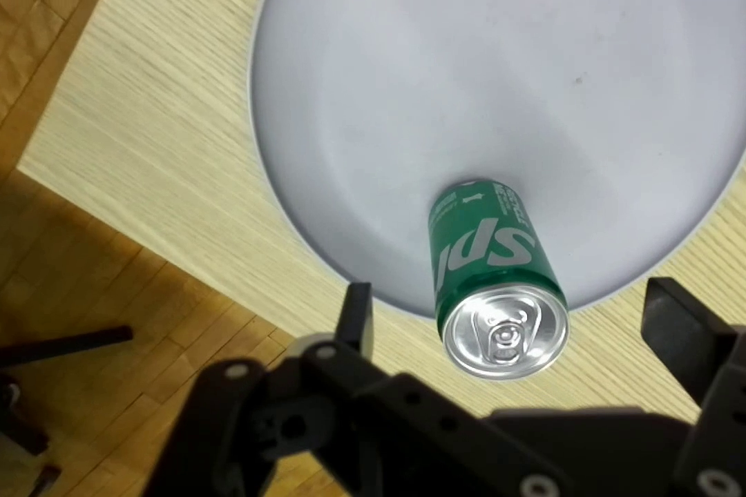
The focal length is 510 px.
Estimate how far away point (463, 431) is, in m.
0.08
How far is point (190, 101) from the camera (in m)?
0.27
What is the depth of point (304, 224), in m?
0.29
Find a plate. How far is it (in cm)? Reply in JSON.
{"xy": [380, 76], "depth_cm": 26.0}
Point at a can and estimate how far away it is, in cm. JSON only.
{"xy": [488, 241], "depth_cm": 22.4}
